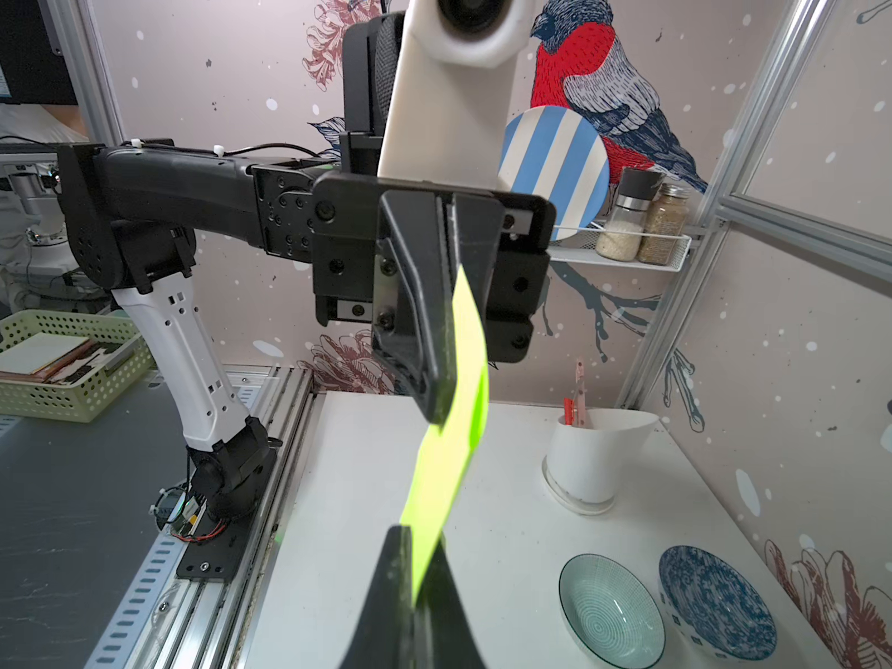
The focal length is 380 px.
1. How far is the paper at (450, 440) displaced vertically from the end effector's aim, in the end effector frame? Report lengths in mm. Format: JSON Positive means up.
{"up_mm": 28}
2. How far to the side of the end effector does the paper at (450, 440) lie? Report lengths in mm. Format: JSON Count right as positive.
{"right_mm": 9}
